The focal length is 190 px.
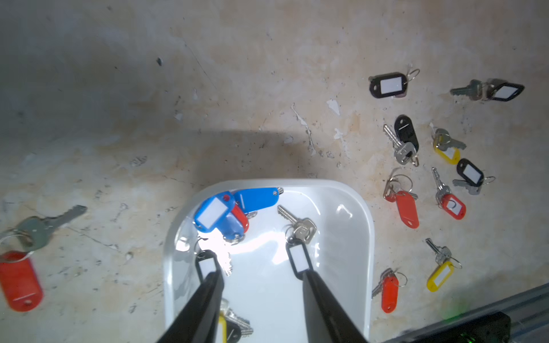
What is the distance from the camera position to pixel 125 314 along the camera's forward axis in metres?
0.182

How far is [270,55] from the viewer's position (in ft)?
0.633

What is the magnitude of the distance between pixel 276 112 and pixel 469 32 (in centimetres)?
28.3

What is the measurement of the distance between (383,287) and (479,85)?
285 mm

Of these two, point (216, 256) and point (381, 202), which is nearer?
point (216, 256)

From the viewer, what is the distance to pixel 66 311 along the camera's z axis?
0.171 metres

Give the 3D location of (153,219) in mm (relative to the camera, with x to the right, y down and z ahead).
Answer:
(-108, 42, 181)

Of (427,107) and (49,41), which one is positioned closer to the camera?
(49,41)

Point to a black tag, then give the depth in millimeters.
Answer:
(298, 261), 215 millimeters

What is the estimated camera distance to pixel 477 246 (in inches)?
11.10

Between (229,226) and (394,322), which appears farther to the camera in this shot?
(394,322)

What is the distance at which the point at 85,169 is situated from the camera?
165mm

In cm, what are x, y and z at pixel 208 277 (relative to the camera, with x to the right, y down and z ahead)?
(-2.7, 4.5, 8.8)

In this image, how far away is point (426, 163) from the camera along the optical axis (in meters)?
0.249

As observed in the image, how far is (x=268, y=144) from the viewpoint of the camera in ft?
0.655

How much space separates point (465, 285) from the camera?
0.282 m

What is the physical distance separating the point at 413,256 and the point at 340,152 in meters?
0.173

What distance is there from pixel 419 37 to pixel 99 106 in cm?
35.0
